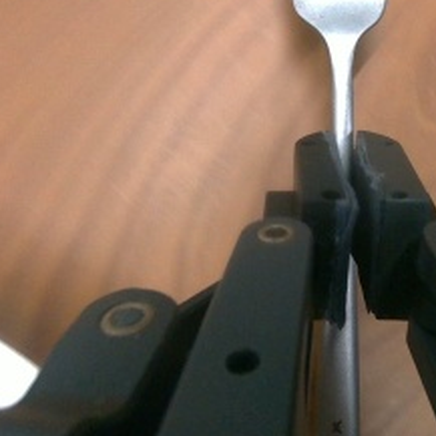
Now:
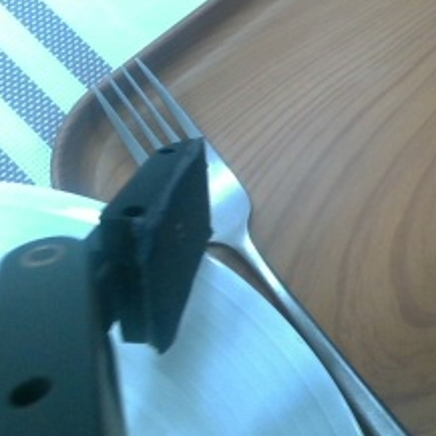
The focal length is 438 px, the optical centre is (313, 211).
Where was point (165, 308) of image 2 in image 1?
on the gripper
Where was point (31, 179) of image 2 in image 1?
out of view
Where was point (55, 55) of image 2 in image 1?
out of view
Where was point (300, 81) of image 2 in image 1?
[106, 0]
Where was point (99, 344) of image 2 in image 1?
on the gripper
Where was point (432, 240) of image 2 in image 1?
hidden
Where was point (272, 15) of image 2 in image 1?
out of view
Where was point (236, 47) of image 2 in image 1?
out of view
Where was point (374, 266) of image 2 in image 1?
[222, 255]
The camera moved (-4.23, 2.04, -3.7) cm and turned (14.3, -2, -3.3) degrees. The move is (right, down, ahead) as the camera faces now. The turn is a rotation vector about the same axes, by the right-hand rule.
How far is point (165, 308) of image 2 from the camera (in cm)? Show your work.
Match in image 1: it moves with the camera, so can't triangulate
Estimated depth ≈ 8.3 cm
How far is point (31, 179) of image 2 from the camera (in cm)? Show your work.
Match in image 1: out of view, so can't triangulate
Estimated depth ≈ 14.4 cm
